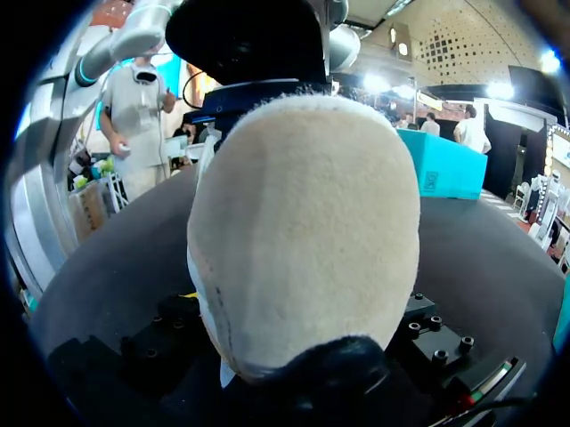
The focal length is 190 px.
point [391, 218] camera range: 1.8 inches
depth of point [270, 143]: 1.7 inches
viewer distance to point [430, 222]: 9.5 inches
point [291, 240] camera depth: 1.7 inches
point [142, 248] observed depth: 6.8 inches
Euclidean point [142, 248]–point [400, 87]: 235.0 inches
